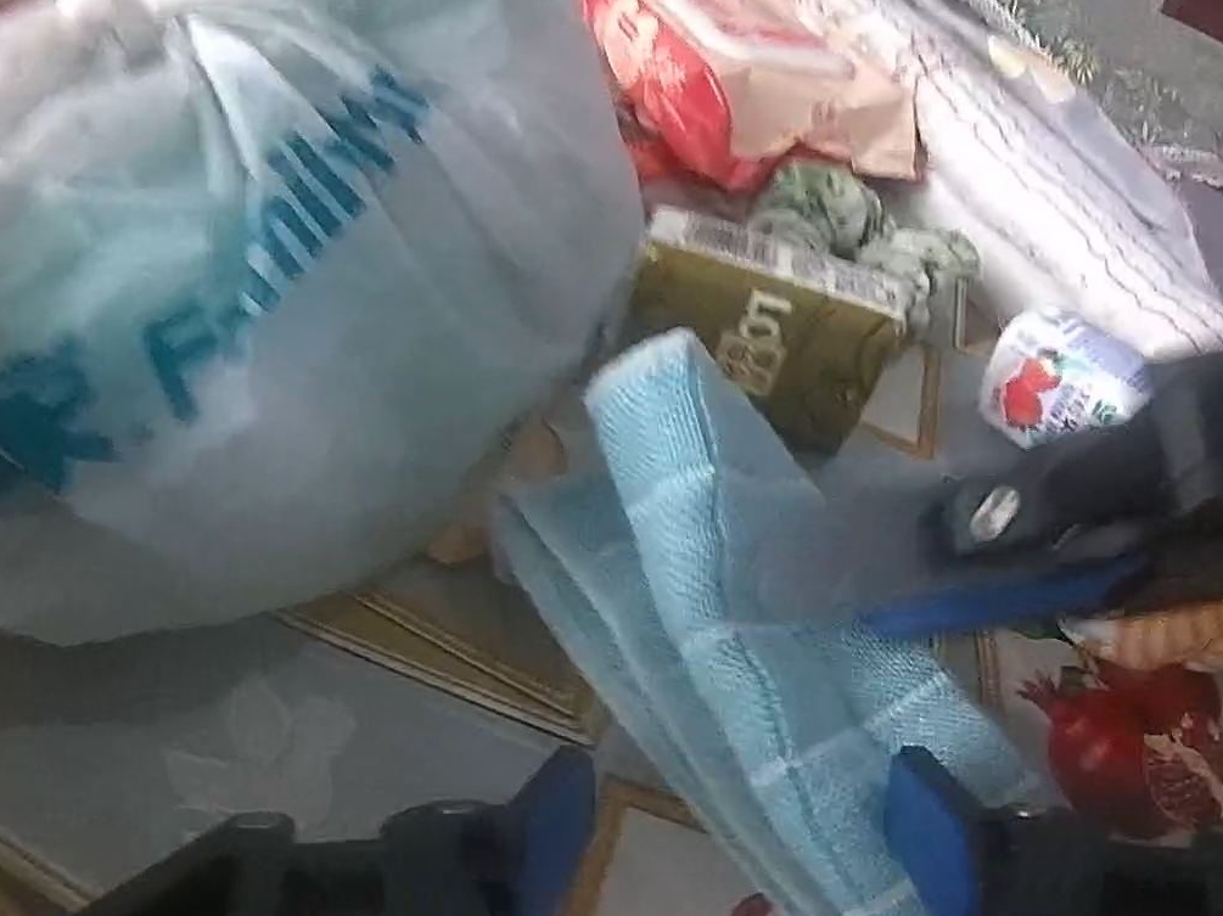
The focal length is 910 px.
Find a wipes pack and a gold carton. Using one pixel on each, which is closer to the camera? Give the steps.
Wipes pack: pixel (736, 66), depth ≈ 34.3 cm
Gold carton: pixel (785, 333), depth ≈ 23.7 cm
Compare the depths: 23.7 < 34.3
Closer to the camera: gold carton
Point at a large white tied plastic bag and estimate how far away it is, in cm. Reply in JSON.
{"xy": [213, 273], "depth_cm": 13.3}
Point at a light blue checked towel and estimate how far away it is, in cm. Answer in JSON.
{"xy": [736, 625], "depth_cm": 14.0}
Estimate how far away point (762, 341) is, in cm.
23.9
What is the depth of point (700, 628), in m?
0.14
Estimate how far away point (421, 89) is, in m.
0.18
